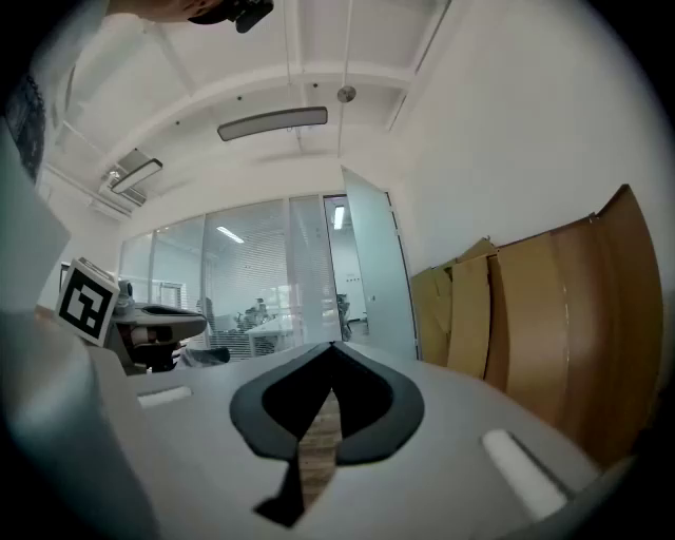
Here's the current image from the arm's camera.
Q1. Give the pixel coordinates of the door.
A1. (371, 269)

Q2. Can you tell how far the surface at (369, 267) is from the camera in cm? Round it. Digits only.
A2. 127

